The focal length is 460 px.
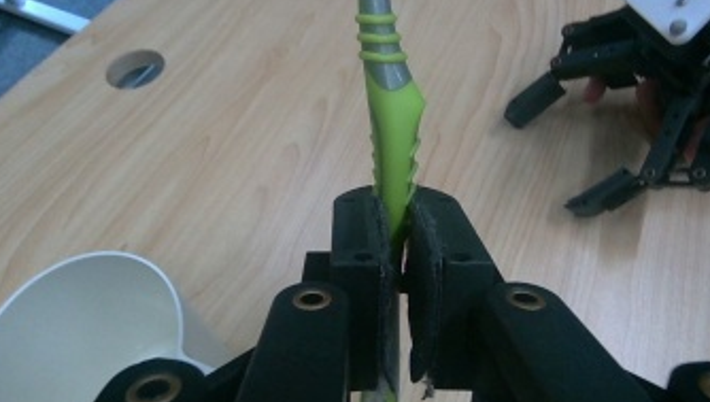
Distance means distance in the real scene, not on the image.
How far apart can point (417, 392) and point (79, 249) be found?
8.88 inches

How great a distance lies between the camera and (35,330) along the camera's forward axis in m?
0.18

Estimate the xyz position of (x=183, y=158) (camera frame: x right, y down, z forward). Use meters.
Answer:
(-0.123, -0.030, 0.329)

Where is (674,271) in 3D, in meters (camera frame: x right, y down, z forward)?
(0.186, 0.041, 0.268)

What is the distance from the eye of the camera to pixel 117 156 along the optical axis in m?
0.33

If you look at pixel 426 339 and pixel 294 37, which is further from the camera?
pixel 294 37

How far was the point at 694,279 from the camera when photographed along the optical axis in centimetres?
26.5

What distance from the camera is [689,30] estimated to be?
0.21m

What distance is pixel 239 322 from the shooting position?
0.26 m

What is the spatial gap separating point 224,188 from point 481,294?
0.855ft

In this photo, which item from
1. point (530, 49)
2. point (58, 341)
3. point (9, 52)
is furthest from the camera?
point (9, 52)

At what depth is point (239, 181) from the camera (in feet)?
1.04

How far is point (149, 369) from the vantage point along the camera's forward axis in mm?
61

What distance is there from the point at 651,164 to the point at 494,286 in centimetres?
22.8

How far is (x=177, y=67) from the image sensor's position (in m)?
0.39

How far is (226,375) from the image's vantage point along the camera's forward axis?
6.7 centimetres

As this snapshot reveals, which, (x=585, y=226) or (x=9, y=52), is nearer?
(x=585, y=226)

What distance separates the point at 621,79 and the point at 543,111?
0.165 ft

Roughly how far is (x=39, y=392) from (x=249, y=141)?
203mm

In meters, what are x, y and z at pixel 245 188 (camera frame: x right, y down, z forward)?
(-0.074, -0.008, 0.313)

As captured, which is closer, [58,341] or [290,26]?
[58,341]

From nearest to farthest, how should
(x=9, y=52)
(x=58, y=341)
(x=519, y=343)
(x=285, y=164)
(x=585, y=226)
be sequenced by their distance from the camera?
(x=519, y=343) < (x=58, y=341) < (x=585, y=226) < (x=285, y=164) < (x=9, y=52)
